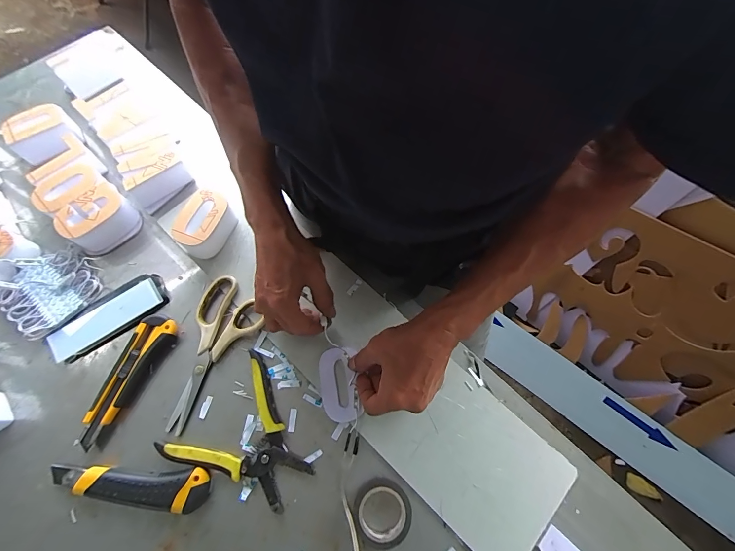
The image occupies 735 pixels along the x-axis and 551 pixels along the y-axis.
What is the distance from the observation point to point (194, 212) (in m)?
0.463

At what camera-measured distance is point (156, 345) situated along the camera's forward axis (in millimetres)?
424

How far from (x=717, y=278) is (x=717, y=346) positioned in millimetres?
212

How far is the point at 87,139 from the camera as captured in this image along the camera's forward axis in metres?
0.564

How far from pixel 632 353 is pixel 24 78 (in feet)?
5.179

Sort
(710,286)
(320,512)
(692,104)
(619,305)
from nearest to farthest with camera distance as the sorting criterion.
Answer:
(692,104) < (320,512) < (710,286) < (619,305)

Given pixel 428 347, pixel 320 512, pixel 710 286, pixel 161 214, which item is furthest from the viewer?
pixel 710 286

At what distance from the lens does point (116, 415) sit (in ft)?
1.317

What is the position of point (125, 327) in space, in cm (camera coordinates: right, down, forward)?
(-30.8, 6.6, 44.4)

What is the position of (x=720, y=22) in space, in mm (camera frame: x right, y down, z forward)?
(198, -142, 196)

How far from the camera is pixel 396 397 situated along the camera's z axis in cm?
34.3

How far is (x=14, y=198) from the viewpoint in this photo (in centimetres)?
52.7

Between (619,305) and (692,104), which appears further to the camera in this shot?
(619,305)

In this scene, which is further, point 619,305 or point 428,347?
point 619,305

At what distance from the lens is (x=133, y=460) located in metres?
0.388

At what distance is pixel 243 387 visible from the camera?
421 mm

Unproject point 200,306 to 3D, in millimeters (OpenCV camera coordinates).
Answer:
(-214, 40, 446)

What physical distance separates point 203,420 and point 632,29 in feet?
1.701

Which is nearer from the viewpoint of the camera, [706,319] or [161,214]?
[161,214]

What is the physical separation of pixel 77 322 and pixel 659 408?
1427 mm

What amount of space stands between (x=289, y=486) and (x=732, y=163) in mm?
464

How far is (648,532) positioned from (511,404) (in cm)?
18.7

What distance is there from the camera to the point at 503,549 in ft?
1.180
